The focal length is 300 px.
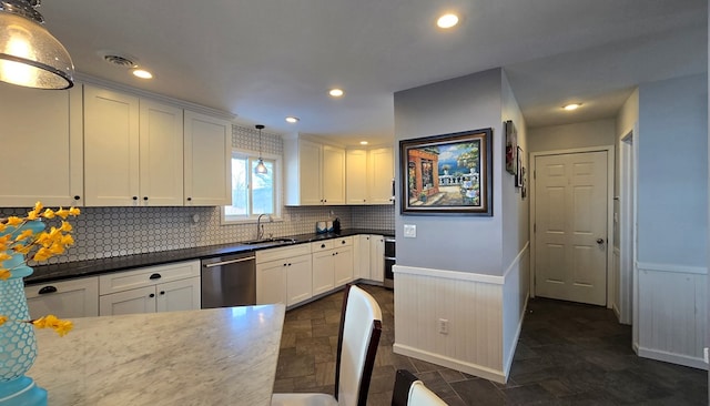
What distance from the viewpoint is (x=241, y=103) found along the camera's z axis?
3.04 metres

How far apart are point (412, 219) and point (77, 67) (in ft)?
9.23

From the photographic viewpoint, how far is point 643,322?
262 cm

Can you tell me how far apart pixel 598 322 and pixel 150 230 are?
4905mm

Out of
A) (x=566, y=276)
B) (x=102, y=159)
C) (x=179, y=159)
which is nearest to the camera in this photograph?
(x=102, y=159)

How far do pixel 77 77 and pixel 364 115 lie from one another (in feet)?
8.29

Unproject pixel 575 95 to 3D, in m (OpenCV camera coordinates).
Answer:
(2.13, -1.04, 2.92)

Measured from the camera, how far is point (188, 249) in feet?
10.9

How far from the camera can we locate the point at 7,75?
3.47 ft

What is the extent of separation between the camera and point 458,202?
2.41 metres

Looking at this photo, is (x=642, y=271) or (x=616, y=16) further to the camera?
(x=642, y=271)

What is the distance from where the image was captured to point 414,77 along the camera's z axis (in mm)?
2412

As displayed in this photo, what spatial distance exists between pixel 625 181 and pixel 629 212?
1.22 feet

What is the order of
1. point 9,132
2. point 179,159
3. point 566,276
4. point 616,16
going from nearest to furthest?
point 616,16
point 9,132
point 179,159
point 566,276

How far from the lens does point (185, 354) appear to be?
1.06 metres

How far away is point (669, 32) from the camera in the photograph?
6.07 ft

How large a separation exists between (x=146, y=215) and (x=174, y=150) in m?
0.73

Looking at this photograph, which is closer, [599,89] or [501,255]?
[501,255]

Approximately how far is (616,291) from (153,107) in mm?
5421

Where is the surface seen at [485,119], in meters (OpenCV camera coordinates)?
(1.00, -0.64, 2.31)

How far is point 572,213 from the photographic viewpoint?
3975mm

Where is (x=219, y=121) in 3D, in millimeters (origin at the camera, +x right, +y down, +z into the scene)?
(-1490, -894, 3311)

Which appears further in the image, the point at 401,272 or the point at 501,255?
the point at 401,272
